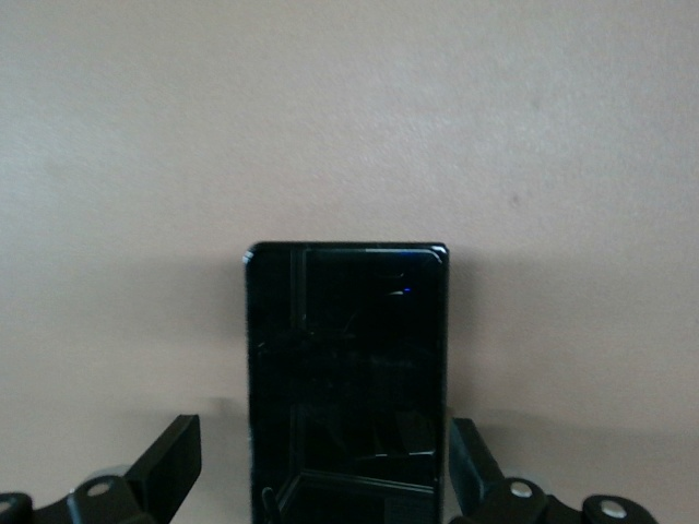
Find a long black slab. Give the pixel, then the depth in centimeters. (x=347, y=372), 14.5cm
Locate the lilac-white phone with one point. There isn't a lilac-white phone in this view.
Say the depth of the spot at (x=585, y=269). Answer in centimeters. Reply in plain English. That's 14.3cm.
depth from camera for the spot at (x=260, y=85)
Answer in centimeters. Reply in plain English. About 14.9cm.
